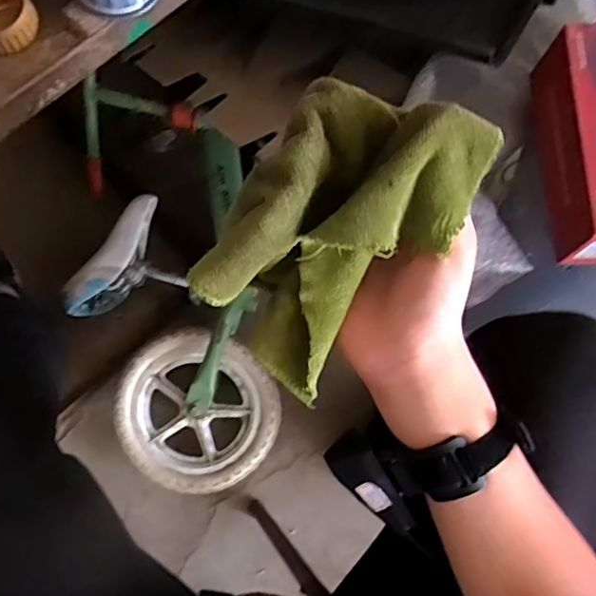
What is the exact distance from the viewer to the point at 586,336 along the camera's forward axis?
1.374ft

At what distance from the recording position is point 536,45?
69.8cm

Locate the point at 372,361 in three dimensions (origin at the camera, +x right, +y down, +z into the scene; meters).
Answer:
(0.041, 0.037, 0.315)

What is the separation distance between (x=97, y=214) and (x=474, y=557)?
867 millimetres

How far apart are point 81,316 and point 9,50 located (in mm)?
494

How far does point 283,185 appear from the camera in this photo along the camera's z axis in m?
0.271

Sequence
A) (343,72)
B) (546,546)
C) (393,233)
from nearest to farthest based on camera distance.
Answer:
(393,233) → (546,546) → (343,72)

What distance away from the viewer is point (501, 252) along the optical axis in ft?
2.240

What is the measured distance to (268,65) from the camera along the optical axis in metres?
0.796

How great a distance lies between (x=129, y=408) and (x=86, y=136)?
47.0cm

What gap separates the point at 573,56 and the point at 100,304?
0.664 m

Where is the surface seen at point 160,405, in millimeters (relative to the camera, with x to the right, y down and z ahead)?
(-217, 170, 840)

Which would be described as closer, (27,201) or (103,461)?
(103,461)

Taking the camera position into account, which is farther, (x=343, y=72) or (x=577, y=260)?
(x=343, y=72)

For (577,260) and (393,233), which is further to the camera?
(577,260)

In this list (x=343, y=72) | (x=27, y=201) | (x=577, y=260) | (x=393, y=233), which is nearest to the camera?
(x=393, y=233)

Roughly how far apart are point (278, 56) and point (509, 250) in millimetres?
396

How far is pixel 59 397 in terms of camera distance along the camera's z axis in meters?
0.804

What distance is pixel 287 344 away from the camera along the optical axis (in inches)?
12.56

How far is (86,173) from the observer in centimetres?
97.5

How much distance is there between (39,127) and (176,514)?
67.3 centimetres

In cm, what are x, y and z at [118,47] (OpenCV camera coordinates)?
(-13.3, -18.1, 42.5)

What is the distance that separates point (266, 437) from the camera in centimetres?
83.6
